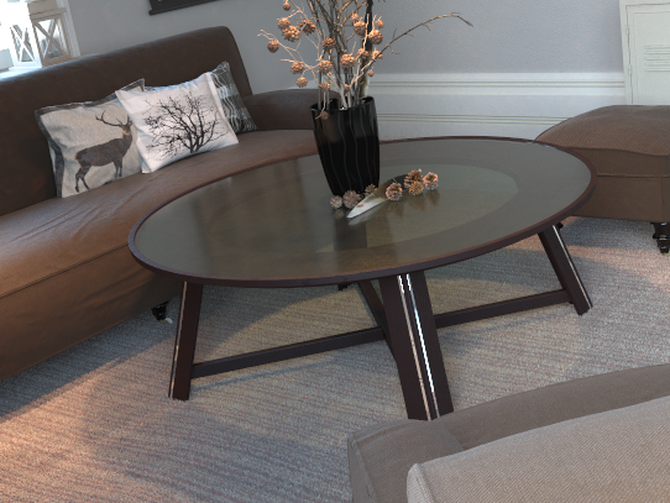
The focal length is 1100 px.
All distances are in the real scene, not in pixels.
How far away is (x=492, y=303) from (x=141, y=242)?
1.03m

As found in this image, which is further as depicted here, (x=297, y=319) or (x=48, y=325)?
(x=297, y=319)

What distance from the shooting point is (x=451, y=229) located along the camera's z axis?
8.77ft

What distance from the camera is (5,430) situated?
312cm

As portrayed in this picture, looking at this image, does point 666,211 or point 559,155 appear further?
point 666,211

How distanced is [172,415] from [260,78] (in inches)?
117

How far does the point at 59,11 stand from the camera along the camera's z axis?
454 centimetres

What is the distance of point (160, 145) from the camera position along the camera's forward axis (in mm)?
4020

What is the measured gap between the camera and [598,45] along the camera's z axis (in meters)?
4.96

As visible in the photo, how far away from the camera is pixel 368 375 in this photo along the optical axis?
121 inches

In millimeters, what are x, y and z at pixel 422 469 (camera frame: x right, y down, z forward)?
(81, 202, 1014)

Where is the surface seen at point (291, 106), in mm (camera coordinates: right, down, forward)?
(-173, -581, 4443)

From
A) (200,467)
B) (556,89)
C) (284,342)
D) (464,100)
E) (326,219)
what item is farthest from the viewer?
(464,100)

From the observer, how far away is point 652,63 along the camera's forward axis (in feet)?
14.0

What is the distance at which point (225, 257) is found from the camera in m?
2.74

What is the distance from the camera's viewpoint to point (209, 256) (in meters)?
2.77

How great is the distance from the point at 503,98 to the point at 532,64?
224 mm

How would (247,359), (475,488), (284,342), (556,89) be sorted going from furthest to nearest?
1. (556,89)
2. (284,342)
3. (247,359)
4. (475,488)

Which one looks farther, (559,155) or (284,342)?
(284,342)

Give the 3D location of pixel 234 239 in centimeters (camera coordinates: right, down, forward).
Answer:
(-26, -3, 288)

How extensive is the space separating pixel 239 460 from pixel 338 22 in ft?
3.90

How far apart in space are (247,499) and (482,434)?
913mm

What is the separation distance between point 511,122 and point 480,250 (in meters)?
2.99
